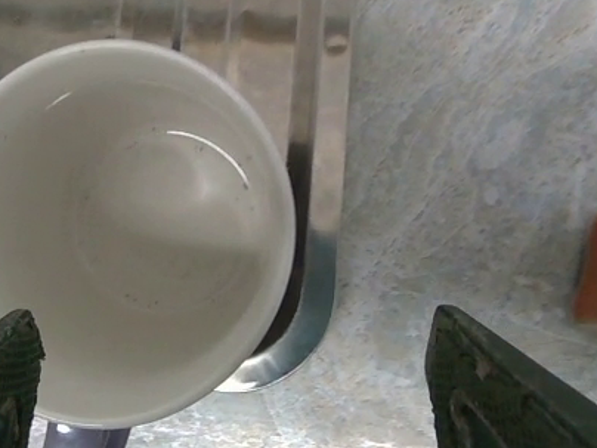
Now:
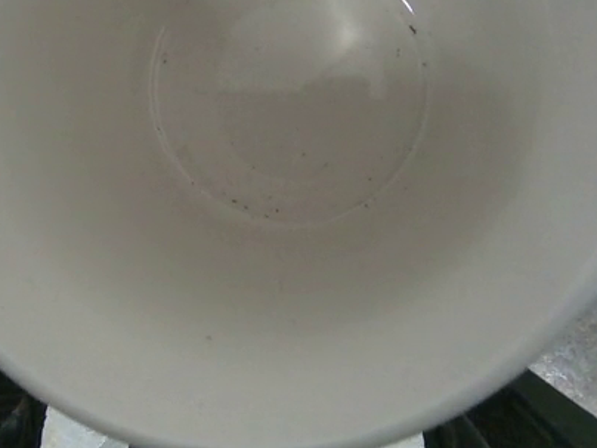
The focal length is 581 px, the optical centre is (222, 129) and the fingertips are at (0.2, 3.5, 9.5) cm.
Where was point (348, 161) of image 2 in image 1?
[202, 271]
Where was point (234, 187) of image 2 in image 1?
[128, 286]
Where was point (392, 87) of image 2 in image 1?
[232, 223]
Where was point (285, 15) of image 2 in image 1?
[166, 176]
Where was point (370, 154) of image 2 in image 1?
[217, 267]
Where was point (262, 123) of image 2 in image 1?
[148, 245]
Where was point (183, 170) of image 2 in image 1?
[95, 275]
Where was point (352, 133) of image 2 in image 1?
[206, 253]
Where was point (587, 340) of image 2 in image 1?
[354, 393]
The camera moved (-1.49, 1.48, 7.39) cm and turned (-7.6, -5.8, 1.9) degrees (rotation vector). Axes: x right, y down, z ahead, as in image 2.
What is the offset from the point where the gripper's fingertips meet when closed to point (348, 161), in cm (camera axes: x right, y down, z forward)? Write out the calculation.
Same point in image 1: (202, 271)
Lens distortion: small
Corrected for the turn = (202, 271) rotated by (7.6, 5.8, -1.9) degrees = (264, 191)
Shift in x = 264 − 348 = -84 px
Pixels from centre = 264 − 222 = 42 px
Depth = (focal length × move right − pixels from centre × move ahead) ÷ shift = (581 × (-1.49) − 42 × 7.39) ÷ (-84) = (-865.69 − 310.38) ÷ (-84) = -1176.07 ÷ (-84) = 14.0 cm
Right of the camera = (x − centre x) × depth ÷ focal length = (348 − 222) × 14.0 ÷ 581 = 3.0 cm
Down from the camera = (y − centre y) × depth ÷ focal length = (161 − 129) × 14.0 ÷ 581 = 0.8 cm
From the fingertips = (right, down, depth) − fingertips = (3.0, 0.8, 14.0) − (0.2, 3.5, 9.5) = (2.8, -2.7, 4.5) cm
Between the fingers? no
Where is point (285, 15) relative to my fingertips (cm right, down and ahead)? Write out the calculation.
Same point in image 1: (166, 176)
Lens distortion: small
Corrected for the turn = (166, 176) rotated by (7.6, 5.8, -1.9) degrees = (225, 100)
Shift in y = 100 − 15 = 85 px
Pixels from centre = 100 − 129 = -29 px
Depth = (focal length × move down − pixels from centre × move ahead) ÷ shift = (581 × 1.48 − (-29) × 7.39) ÷ 85 = (859.88 − (-214.31)) ÷ 85 = 1074.19 ÷ 85 = 12.6 cm
Right of the camera = (x − centre x) × depth ÷ focal length = (285 − 222) × 12.6 ÷ 581 = 1.4 cm
Down from the camera = (y − centre y) × depth ÷ focal length = (15 − 129) × 12.6 ÷ 581 = -2.5 cm
From the fingertips = (right, down, depth) − fingertips = (1.4, -2.5, 12.6) − (0.2, 3.5, 9.5) = (1.2, -6.0, 3.1) cm
Between the fingers? no
